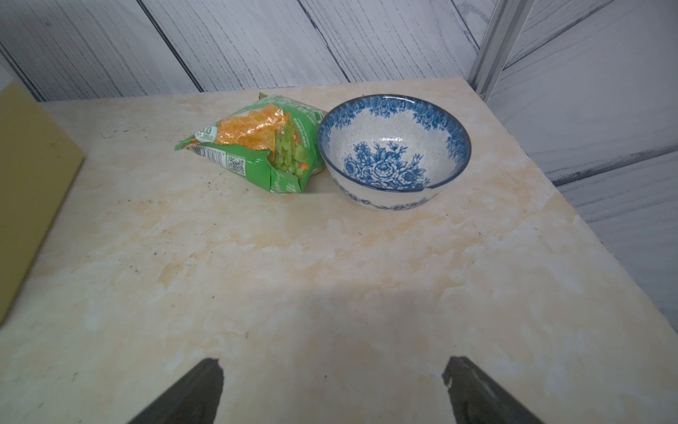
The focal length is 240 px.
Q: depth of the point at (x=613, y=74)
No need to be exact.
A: approx. 9 inches
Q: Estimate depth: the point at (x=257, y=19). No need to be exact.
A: approx. 12 inches
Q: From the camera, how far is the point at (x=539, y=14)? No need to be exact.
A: approx. 11 inches
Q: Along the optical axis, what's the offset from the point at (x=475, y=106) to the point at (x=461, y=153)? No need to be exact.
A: approx. -5 inches
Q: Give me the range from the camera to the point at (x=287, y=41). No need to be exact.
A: approx. 13 inches
